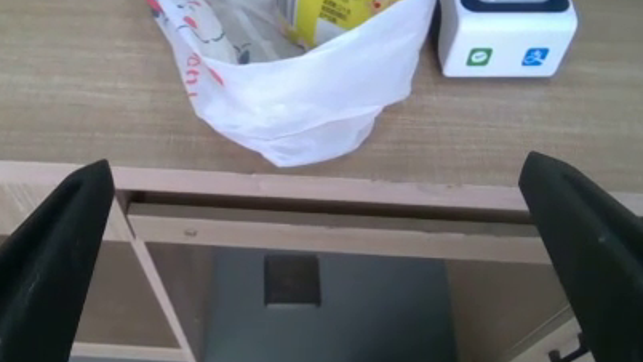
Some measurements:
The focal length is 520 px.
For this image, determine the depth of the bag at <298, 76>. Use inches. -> That's 12.3 in.
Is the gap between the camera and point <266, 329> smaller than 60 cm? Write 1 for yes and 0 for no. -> 0
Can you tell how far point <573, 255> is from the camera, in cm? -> Looks like 11.1 cm.
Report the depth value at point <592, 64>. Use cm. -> That's 48.6 cm.
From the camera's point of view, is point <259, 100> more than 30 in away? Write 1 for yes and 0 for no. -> 0
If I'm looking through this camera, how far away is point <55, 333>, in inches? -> Looks like 3.5 in.
